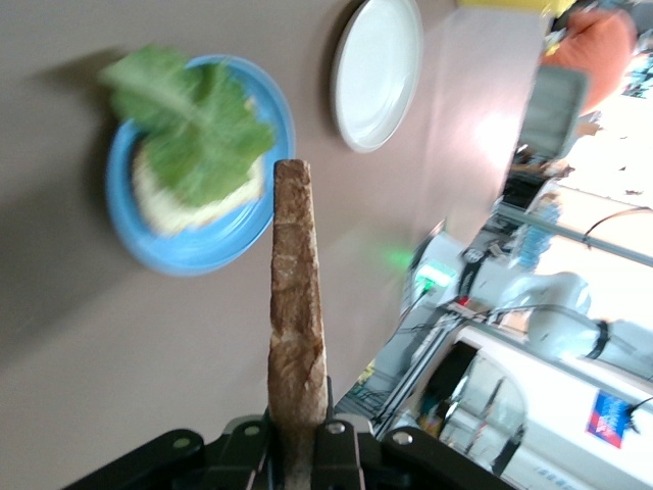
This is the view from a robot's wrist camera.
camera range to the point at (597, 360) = 86cm.
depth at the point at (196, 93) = 31cm.
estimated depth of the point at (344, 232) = 67cm.
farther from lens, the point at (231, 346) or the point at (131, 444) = The point at (231, 346).
